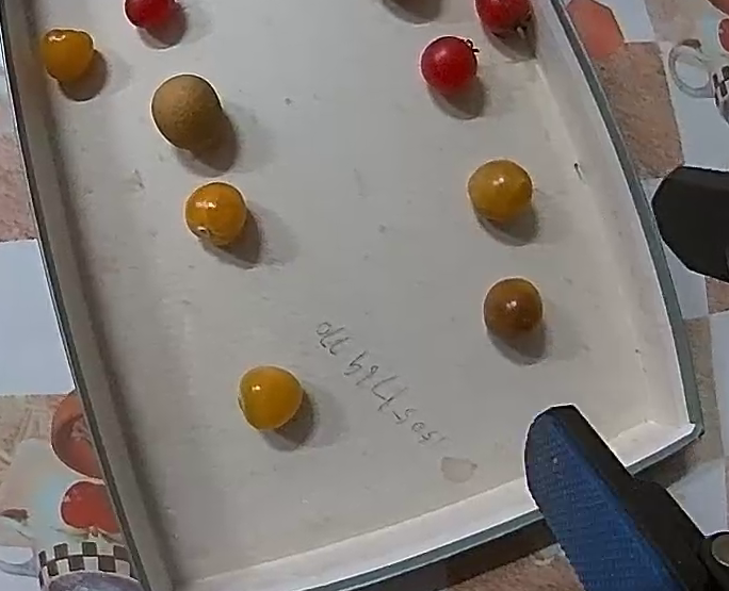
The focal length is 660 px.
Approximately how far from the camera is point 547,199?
0.845 ft

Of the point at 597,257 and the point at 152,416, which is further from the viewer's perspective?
the point at 597,257

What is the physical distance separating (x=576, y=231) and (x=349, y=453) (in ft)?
0.409

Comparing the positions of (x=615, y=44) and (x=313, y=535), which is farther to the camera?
(x=615, y=44)

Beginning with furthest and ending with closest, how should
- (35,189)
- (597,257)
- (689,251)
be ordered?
(597,257) → (35,189) → (689,251)

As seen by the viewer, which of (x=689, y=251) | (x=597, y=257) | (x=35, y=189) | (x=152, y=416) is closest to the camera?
(x=689, y=251)

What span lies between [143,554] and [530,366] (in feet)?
0.519

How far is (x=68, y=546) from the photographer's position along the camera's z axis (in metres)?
0.229

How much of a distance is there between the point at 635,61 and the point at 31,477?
1.033 feet

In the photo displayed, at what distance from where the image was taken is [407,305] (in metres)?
0.247

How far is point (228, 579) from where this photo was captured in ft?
0.759

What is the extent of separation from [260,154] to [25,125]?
90 mm

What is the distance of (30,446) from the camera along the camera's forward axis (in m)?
0.231

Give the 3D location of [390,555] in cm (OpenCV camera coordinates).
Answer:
(1.2, 9.3, 22.3)

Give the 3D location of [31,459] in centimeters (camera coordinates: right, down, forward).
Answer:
(-12.8, 6.9, 23.1)

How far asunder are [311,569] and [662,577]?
0.176m

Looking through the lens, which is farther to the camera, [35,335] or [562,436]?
[35,335]

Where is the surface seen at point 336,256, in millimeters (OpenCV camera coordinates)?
(-10, -15, 245)

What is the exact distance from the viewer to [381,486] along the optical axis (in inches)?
9.51

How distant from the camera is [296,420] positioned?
239 mm

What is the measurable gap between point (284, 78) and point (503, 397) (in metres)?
0.151

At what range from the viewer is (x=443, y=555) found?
219mm

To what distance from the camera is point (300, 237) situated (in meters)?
0.244
